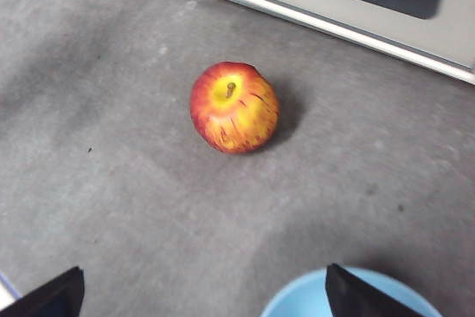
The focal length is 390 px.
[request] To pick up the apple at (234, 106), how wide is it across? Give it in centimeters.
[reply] Probably around 7.9 cm.
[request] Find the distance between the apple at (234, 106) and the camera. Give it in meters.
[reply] Approximately 0.308 m.
